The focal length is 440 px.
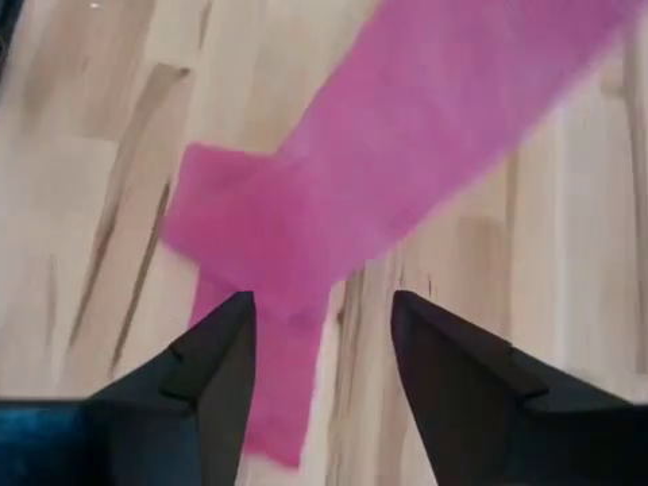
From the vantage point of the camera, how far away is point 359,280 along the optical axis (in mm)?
328

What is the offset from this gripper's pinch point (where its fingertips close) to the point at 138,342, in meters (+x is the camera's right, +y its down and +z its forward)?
(-0.127, 0.050, 0.177)

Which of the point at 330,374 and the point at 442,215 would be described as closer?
the point at 330,374

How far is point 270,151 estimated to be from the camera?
13.15 inches

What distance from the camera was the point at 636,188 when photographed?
392 mm

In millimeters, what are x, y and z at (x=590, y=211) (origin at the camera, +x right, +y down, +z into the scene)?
(218, -26, 377)

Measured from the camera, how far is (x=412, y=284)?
0.335m

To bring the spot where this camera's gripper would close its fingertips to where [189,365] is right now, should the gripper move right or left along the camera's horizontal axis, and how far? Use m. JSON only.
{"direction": "left", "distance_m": 0.022}

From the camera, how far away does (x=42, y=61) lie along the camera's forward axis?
31.1 centimetres

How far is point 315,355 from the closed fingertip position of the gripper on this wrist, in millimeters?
200

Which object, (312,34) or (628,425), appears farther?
(312,34)

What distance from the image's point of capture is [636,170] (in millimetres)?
397

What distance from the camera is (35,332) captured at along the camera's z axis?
27.5cm

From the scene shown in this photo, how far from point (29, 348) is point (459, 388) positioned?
0.973 ft

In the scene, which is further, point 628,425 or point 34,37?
point 34,37

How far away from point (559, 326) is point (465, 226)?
9.9cm

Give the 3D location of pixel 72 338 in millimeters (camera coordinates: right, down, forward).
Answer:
(-169, 64, 279)

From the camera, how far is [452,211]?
0.354 meters

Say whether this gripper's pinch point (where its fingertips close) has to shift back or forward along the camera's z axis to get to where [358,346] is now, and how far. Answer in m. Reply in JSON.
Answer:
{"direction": "forward", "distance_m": 0.207}

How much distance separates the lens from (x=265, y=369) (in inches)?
11.25

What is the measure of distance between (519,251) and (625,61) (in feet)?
0.739

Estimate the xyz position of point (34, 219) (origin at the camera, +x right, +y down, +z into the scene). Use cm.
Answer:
(-20.3, -1.7, 28.8)

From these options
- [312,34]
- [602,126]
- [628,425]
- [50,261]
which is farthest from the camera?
[602,126]

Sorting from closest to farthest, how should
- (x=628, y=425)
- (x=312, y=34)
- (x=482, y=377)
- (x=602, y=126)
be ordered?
1. (x=628, y=425)
2. (x=482, y=377)
3. (x=312, y=34)
4. (x=602, y=126)

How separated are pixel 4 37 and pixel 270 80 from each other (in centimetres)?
20.4

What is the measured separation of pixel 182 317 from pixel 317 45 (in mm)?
244

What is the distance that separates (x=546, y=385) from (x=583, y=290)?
0.330 meters
